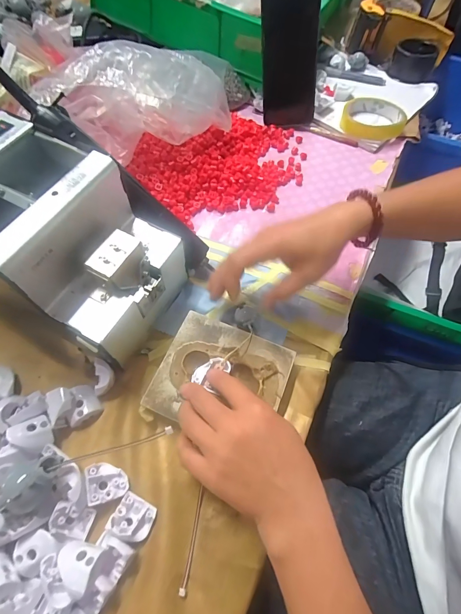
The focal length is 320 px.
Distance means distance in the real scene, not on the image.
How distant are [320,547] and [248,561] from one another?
0.09 metres

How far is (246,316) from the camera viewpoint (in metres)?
0.33

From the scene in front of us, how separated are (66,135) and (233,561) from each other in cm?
39.8

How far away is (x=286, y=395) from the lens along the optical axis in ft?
1.05

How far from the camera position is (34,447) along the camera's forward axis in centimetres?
27.4

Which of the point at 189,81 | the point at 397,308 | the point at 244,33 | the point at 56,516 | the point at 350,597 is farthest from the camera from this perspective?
the point at 397,308

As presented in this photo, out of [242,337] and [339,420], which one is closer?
[242,337]

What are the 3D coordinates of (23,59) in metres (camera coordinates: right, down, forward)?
(-0.272, -0.326, 0.427)

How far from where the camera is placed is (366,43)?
1.997 feet

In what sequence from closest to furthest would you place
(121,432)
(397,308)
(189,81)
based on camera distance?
(121,432), (189,81), (397,308)

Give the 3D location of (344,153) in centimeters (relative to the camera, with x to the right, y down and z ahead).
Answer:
(17.2, -23.1, 49.0)

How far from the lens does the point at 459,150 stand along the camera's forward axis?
0.76 meters

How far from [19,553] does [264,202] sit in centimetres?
42.9

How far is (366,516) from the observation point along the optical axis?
33.0 centimetres

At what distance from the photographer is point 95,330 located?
265mm

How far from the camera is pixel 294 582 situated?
19.7 cm

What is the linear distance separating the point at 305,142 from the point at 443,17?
0.49 m

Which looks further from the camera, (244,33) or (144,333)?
(244,33)

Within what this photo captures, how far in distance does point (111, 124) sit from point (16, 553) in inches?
17.45

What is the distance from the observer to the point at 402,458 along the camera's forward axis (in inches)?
13.73

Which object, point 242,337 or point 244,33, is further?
point 244,33

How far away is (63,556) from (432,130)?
1.38 meters

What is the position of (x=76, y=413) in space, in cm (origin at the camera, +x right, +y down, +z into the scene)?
(-14.0, 9.7, 29.5)
